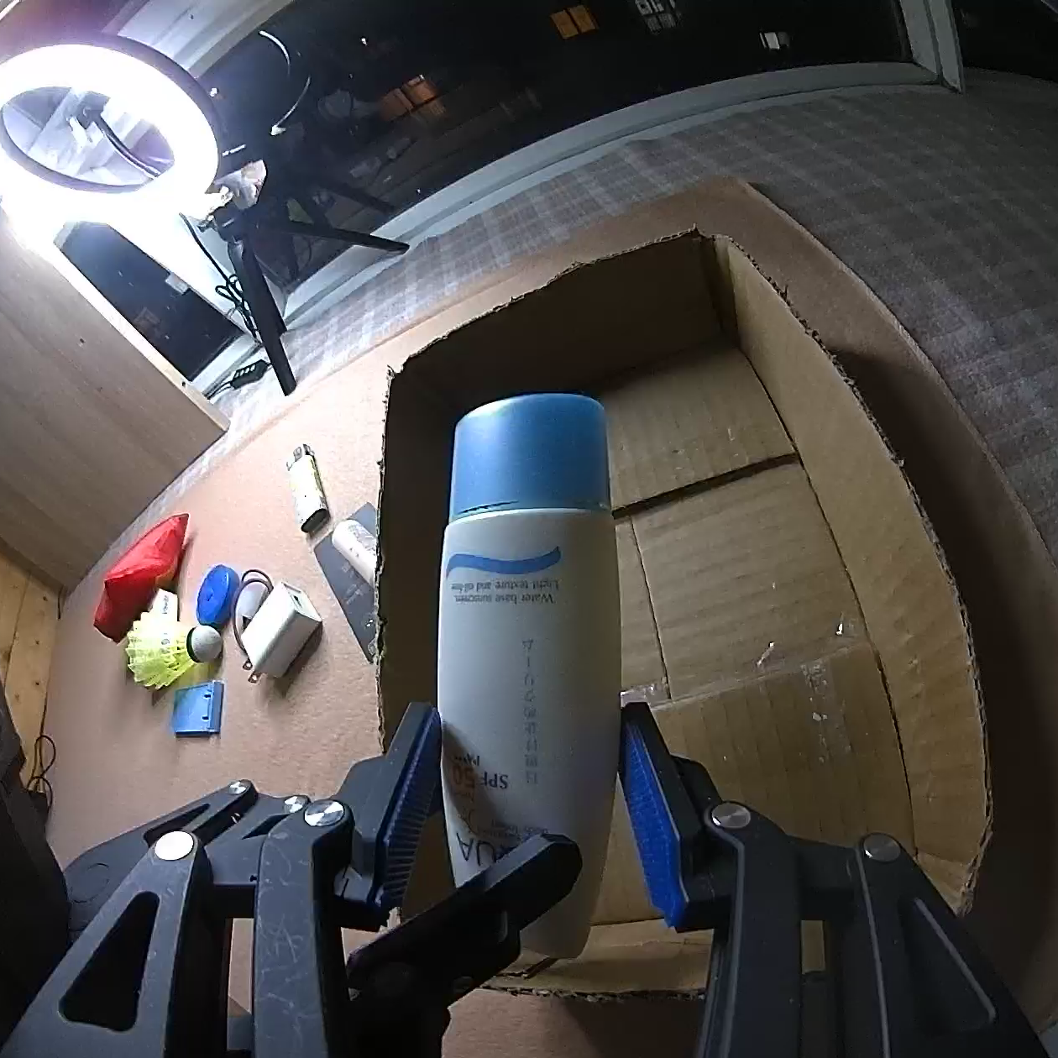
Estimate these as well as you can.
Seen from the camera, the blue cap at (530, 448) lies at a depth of 11 cm.
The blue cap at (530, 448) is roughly 4 cm across.
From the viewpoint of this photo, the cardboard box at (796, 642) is 17 cm away.
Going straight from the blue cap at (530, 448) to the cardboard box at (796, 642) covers 12 cm.
